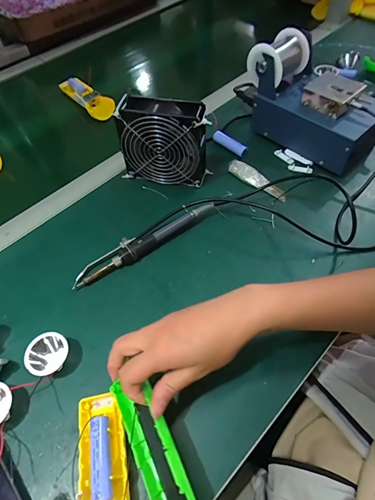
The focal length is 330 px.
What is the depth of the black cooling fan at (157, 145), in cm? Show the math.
Edge pixels: (115, 124), (211, 124)
Real size parallel to the image plane ≈ 14.2 cm
Apparent size = 211 - 115 = 96 px
Distance from the camera = focal length × real size / apparent size = 330 × 14.2 / 96 = 48.8 cm
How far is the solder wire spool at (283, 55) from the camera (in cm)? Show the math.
Edge pixels: (249, 76), (311, 38)
Real size parallel to the image plane ≈ 11.7 cm
Apparent size = √((311 - 249)² + (76 - 38)²) = 73 px
Distance from the camera = focal length × real size / apparent size = 330 × 11.7 / 73 = 52.9 cm
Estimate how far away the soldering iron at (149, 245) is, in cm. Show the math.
Edge pixels: (75, 279), (216, 209)
Real size parallel to the image plane ≈ 21.8 cm
Apparent size = √((216 - 75)² + (279 - 209)²) = 157 px
Distance from the camera = focal length × real size / apparent size = 330 × 21.8 / 157 = 45.8 cm
